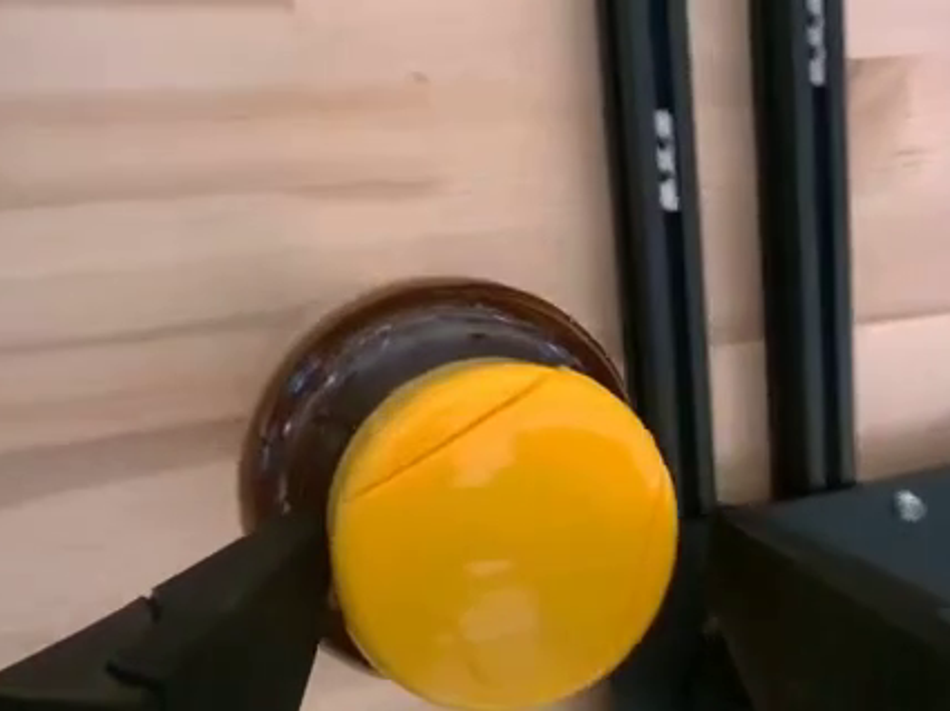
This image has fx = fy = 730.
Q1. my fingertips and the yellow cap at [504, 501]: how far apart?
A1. 1.7 cm.

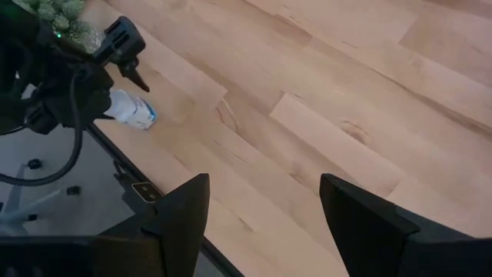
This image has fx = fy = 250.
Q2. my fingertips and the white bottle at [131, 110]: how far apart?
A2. 32.6 cm.

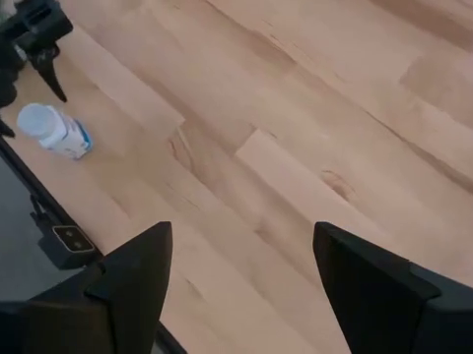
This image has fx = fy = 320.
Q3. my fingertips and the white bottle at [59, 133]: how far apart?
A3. 33.5 cm.

